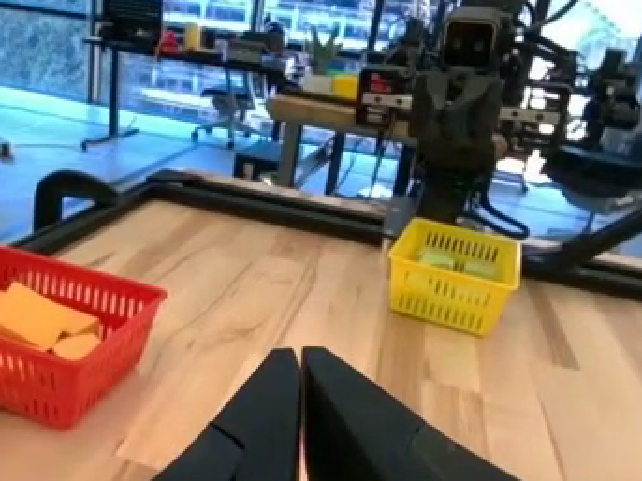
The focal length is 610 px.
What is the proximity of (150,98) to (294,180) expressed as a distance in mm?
2805

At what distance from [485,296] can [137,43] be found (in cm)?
386.0

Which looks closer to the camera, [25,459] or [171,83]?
[25,459]

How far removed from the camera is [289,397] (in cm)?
8.2

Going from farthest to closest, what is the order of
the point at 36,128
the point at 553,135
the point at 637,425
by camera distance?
1. the point at 36,128
2. the point at 553,135
3. the point at 637,425

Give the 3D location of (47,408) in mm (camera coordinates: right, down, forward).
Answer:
(-158, 97, 328)

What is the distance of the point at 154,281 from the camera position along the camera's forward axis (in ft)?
1.81

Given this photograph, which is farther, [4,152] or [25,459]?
[4,152]

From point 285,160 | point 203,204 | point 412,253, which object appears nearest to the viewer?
point 412,253

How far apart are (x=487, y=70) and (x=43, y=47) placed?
16.030 feet

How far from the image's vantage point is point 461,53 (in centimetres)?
58.2

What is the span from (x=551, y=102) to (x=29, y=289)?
0.46m

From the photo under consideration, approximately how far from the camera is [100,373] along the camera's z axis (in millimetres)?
345

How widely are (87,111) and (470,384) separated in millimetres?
4794

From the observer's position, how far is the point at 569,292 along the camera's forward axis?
719 millimetres

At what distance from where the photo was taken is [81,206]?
69.3 cm

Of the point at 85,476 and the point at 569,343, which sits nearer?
the point at 85,476

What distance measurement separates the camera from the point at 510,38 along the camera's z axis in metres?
0.59

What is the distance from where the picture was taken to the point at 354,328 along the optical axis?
536mm

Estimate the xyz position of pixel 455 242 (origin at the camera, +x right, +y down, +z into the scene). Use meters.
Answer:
(0.142, 0.003, 0.680)

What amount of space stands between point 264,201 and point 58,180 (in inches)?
10.46

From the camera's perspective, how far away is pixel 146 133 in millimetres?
4568

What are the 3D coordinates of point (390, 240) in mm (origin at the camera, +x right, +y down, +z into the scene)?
(81, 1, 757)
